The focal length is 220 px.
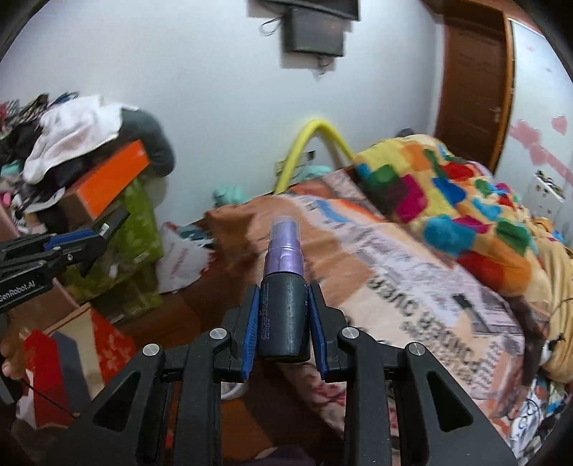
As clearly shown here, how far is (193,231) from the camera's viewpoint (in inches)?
44.71

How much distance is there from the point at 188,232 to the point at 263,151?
2.018 ft

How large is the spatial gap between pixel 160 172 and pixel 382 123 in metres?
1.760

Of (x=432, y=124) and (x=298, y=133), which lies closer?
(x=298, y=133)

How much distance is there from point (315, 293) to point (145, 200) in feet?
2.806

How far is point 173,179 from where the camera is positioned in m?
1.010

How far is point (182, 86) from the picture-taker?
759mm

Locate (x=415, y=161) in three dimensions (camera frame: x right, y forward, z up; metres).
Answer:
(0.513, 0.685, 0.285)

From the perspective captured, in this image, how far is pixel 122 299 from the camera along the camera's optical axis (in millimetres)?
747

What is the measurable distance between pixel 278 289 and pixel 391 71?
2.083m

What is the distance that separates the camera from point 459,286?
1.235ft

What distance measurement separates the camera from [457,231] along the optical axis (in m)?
0.481

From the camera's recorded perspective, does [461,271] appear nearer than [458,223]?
Yes

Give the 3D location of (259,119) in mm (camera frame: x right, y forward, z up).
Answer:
(-108, 1070, 635)

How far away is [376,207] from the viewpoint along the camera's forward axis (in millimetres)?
750

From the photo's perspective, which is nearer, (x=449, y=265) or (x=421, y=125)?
(x=449, y=265)

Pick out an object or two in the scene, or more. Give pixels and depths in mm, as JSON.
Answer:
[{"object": "white plastic bag", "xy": [182, 258], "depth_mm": 918}, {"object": "purple cap", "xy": [284, 256], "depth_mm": 120}]

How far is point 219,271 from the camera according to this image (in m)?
1.050
